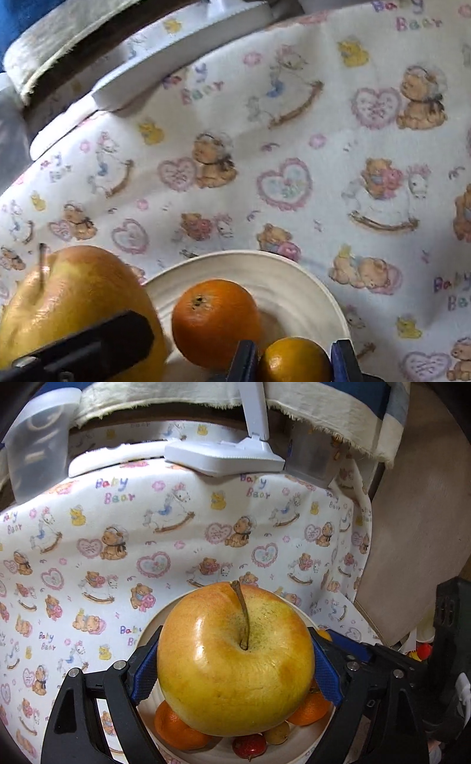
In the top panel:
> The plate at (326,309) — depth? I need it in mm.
147 millimeters
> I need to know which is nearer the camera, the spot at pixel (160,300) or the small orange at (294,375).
the small orange at (294,375)
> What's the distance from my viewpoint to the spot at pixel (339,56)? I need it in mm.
171 millimeters
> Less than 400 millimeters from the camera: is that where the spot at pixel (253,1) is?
yes
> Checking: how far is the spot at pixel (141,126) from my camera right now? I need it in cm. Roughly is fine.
21 centimeters
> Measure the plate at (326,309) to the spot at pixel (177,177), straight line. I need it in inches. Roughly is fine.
5 inches
